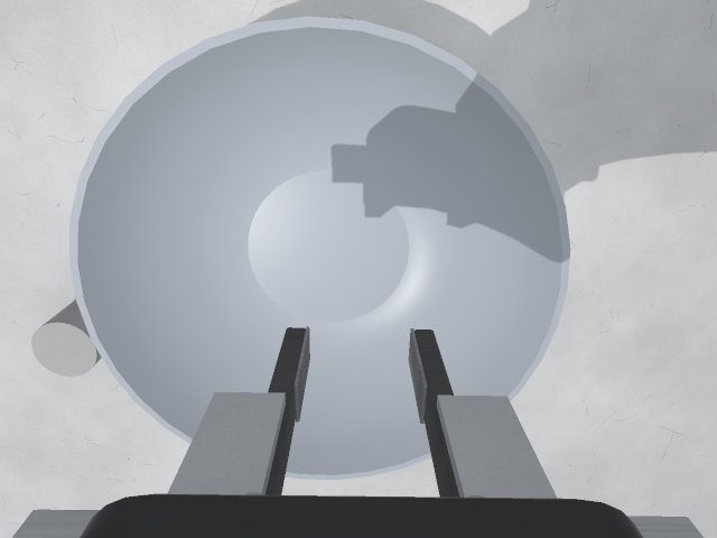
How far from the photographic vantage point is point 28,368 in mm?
251

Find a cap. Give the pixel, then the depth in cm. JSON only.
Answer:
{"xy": [65, 343], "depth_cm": 21.3}

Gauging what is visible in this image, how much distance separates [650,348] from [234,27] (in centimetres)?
26.9

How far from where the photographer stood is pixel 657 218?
226mm

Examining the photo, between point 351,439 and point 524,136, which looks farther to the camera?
point 351,439

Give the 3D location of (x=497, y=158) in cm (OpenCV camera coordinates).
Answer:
(5.5, -4.3, 17.8)

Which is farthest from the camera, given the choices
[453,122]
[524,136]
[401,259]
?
[401,259]

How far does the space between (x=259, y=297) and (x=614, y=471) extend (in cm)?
25.0

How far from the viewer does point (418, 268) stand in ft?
0.749

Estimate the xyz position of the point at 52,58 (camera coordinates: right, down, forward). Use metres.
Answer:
(-0.131, -0.090, 0.194)

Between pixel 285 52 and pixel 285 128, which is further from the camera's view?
pixel 285 128

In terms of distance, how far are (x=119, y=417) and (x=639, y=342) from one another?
30.1 centimetres

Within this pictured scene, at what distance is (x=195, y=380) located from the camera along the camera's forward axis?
0.216 m

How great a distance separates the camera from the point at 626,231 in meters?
0.229

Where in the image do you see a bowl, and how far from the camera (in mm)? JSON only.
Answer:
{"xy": [319, 232], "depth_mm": 221}

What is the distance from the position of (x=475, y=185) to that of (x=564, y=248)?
0.150ft

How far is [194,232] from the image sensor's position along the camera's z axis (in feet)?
0.690

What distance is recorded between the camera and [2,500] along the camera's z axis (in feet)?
0.940

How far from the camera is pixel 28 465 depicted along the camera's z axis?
0.277 metres
